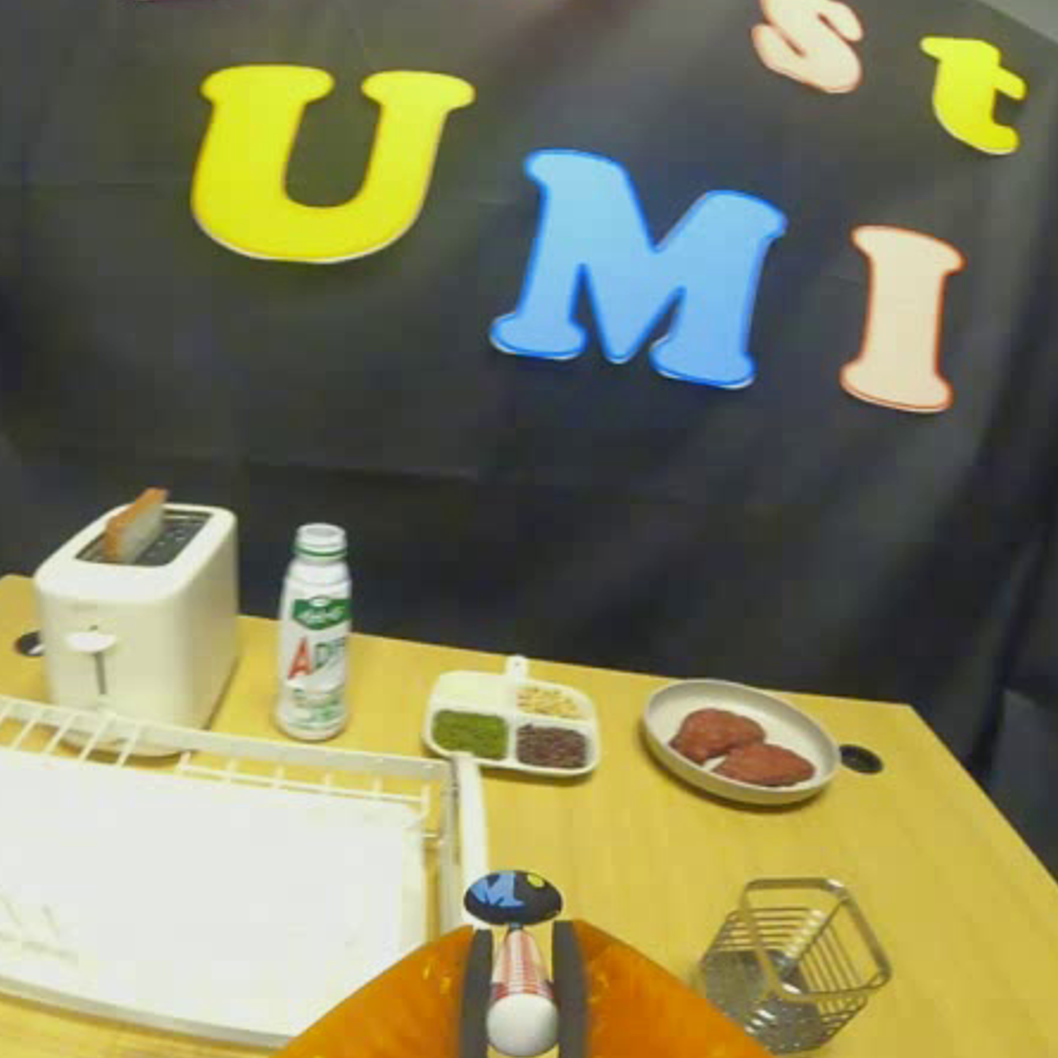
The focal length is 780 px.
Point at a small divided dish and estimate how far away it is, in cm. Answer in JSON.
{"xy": [509, 721], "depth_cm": 69.1}
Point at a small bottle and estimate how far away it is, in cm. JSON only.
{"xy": [310, 619], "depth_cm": 54.6}
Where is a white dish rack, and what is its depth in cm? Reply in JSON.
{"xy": [184, 892], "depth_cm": 40.7}
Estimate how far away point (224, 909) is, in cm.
40.2
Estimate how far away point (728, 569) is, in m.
0.980
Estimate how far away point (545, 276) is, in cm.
80.9
